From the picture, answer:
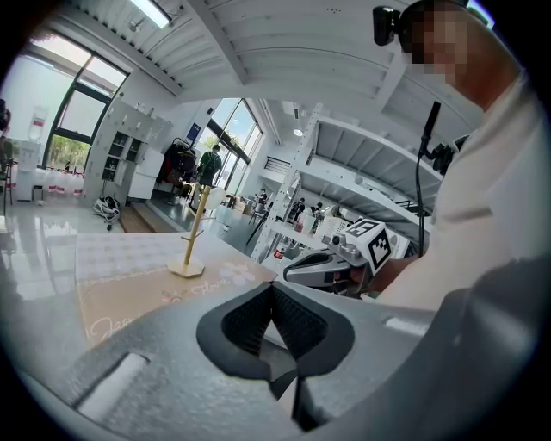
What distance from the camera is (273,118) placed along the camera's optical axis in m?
4.95

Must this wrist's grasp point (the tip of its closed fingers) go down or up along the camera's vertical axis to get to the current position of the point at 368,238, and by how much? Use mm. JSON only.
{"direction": "up", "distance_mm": 23}

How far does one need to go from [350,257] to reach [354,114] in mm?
1936

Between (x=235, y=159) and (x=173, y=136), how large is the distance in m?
3.13

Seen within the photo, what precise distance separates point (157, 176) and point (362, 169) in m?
3.50

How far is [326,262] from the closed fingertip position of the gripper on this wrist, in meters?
0.12

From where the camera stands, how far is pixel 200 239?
0.76 meters

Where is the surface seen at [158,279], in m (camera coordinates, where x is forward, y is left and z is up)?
(0.327, 0.381, -0.204)

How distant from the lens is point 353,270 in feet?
0.57

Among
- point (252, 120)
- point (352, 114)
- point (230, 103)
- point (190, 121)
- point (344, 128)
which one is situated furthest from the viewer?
point (252, 120)

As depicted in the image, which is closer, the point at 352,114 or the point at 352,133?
the point at 352,133

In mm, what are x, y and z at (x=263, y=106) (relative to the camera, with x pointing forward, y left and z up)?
(4230, 371, 4485)

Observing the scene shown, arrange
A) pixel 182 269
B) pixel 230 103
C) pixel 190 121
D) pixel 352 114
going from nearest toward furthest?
pixel 182 269, pixel 352 114, pixel 190 121, pixel 230 103

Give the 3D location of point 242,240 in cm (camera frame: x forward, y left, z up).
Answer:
(261.1, 63.4, -45.4)

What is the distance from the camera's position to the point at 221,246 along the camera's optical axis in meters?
0.80

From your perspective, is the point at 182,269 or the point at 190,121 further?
the point at 190,121

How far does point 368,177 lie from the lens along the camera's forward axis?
4.006ft

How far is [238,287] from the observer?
1.642ft

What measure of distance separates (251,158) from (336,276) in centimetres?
664.9

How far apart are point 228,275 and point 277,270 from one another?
1.817ft

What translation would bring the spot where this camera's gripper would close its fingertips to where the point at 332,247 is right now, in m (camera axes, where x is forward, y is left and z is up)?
(0.125, -0.107, -0.002)

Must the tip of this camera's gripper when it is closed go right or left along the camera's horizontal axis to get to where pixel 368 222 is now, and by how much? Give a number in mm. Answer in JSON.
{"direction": "right", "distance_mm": 171}

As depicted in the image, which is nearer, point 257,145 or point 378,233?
point 378,233

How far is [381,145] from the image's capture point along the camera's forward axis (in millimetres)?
678

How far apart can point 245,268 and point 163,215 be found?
7.368 feet

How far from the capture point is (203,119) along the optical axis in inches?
114.24

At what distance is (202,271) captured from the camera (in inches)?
19.24
